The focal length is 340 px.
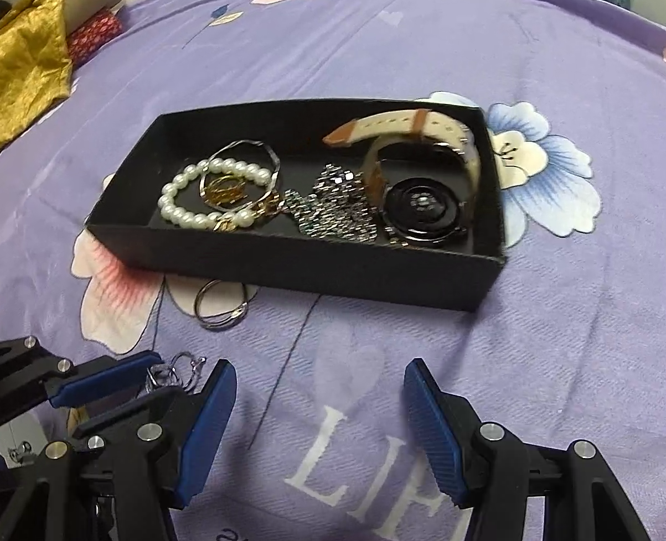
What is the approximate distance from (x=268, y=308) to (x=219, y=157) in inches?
4.53

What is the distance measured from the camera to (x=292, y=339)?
0.15 metres

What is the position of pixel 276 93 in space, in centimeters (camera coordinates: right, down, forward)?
(-4.4, -14.3, 24.6)

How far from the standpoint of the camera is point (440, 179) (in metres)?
0.18

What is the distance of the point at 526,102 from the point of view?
0.657 feet

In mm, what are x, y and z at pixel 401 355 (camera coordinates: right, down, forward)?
(29, 36, 139)

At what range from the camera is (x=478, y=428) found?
7.5 centimetres

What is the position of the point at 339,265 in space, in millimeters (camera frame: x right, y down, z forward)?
(3, -2, 132)

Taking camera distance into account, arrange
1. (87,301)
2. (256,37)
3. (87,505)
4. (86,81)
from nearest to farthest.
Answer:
(87,505)
(87,301)
(256,37)
(86,81)

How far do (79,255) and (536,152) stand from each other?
1.031ft

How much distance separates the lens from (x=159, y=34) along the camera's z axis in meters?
0.38

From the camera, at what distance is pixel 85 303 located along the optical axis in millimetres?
175

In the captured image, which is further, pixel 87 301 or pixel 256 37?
pixel 256 37

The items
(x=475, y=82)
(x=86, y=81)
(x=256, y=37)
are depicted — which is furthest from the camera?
(x=86, y=81)

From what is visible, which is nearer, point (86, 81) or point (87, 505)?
point (87, 505)

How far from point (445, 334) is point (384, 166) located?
0.10 metres

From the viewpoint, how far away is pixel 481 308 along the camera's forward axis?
0.450 ft

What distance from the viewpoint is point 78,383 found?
0.12m

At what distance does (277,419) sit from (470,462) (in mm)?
90

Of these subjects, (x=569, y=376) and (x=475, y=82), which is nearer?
(x=569, y=376)

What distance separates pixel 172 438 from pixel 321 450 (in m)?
0.07

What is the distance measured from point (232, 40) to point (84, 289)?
31.5 centimetres

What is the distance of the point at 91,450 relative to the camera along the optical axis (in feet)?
0.21
